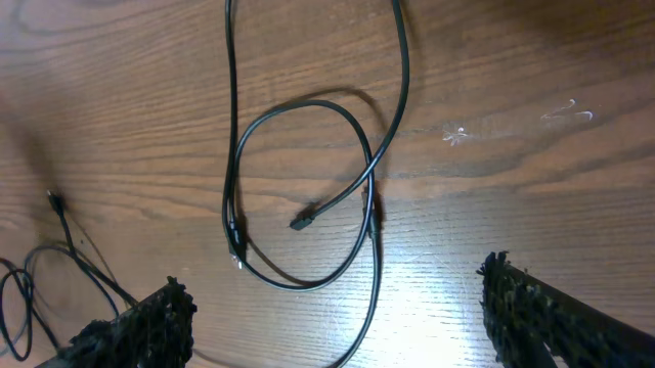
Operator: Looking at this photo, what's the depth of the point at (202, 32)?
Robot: 288 millimetres
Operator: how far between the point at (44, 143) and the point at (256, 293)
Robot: 328 millimetres
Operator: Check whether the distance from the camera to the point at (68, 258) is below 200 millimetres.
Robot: No
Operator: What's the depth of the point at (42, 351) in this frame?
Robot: 468 millimetres
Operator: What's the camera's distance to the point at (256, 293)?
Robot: 306 millimetres
